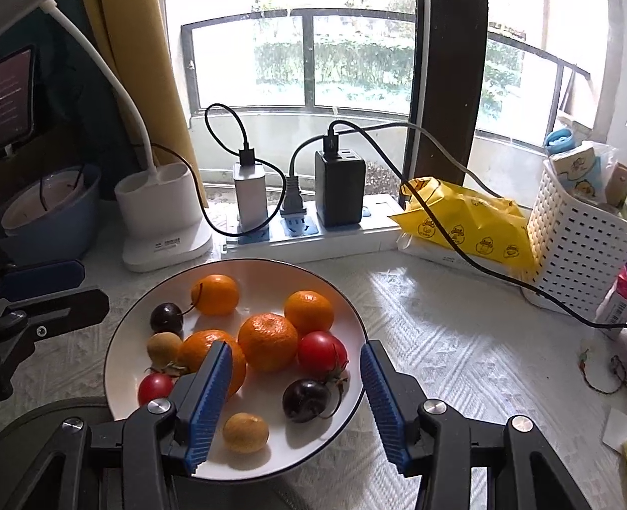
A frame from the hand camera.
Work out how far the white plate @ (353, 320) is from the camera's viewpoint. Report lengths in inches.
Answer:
8.1 inches from the camera.
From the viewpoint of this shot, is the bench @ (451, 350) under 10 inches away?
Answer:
yep
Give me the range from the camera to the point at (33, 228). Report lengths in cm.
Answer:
The camera is 20.7 centimetres from the point at (33, 228).
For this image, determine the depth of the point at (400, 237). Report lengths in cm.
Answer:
I'd say 29.5 centimetres.
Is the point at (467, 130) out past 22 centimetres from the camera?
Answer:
yep
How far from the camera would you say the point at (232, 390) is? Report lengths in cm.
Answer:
16.4 centimetres from the camera.
